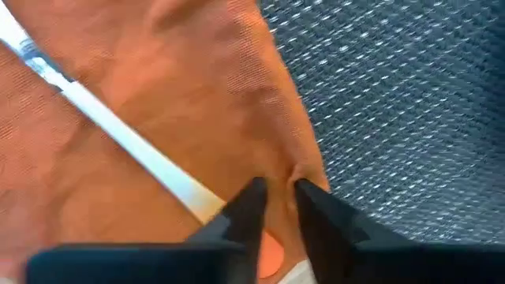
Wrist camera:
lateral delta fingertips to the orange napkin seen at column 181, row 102 Estimate: 0.04 m to the left.
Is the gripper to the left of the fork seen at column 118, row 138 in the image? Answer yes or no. no
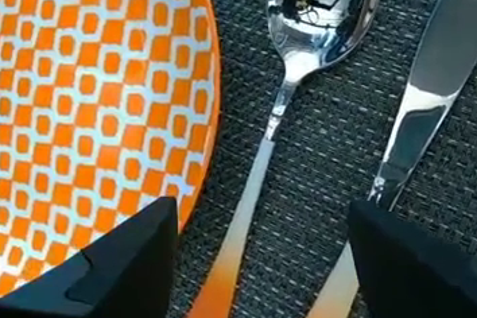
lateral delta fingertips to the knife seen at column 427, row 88 Estimate: 0.06 m to the right.
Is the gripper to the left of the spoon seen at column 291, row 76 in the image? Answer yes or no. yes
